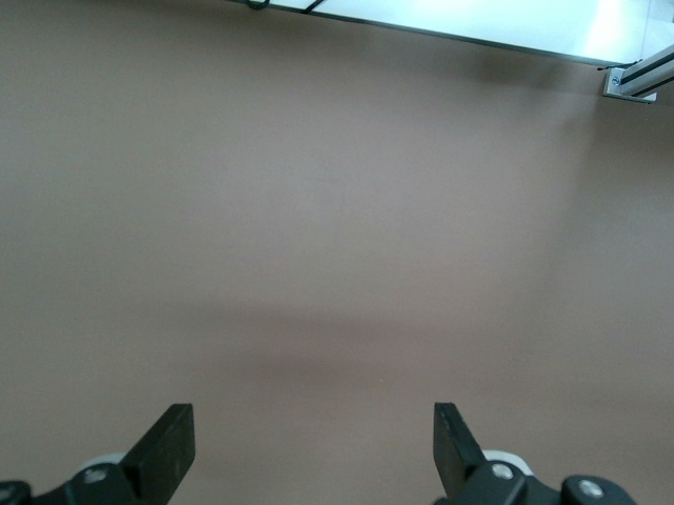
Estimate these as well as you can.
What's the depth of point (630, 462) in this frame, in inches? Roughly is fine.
Approx. 26 inches.

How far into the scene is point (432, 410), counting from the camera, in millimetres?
Approx. 639 millimetres.

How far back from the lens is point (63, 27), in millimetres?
Approx. 580 millimetres.

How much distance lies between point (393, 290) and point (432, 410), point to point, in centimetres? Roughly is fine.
Approx. 20 centimetres.

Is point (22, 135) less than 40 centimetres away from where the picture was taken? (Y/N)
N.

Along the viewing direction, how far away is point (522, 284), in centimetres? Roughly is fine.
Approx. 64 centimetres.

